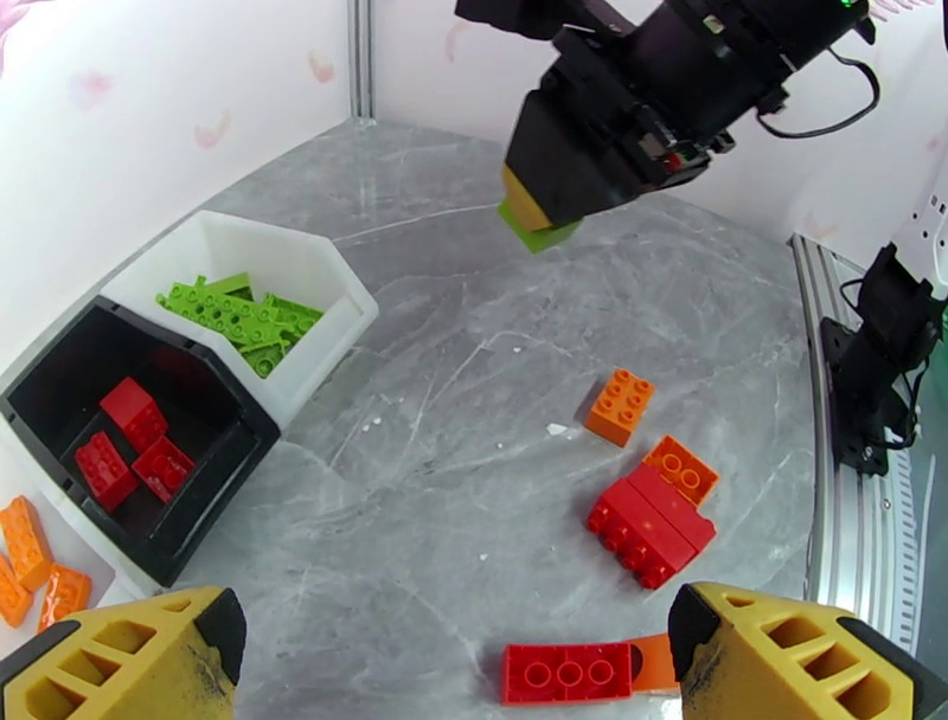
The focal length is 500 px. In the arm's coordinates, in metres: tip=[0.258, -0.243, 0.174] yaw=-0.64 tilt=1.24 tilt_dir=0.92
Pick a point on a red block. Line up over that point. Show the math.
Red block: pixel (540, 673)
Where the gripper would land: (452, 696)
Offset right in the image ≈ 0.043 m
Offset up in the image ≈ 0.009 m
Image right, in the arm's axes = (cos(yaw), sin(yaw)) = (cos(-0.64), sin(-0.64)) = (0.802, -0.597)
Image up, in the arm's axes = (-sin(yaw), cos(yaw)) = (0.597, 0.802)
Move = offset right × image right + offset up × image up = 0.043 × (0.802, -0.597) + 0.009 × (0.597, 0.802) = (0.040, -0.018) m
Goal = tip + move = (0.258, -0.243) + (0.040, -0.018) = (0.298, -0.261) m
Length of the move = √(0.040² + (-0.018)²) = 0.044 m
Already lined up (within 0.02 m)? 0.044 ≥ 0.02, so no
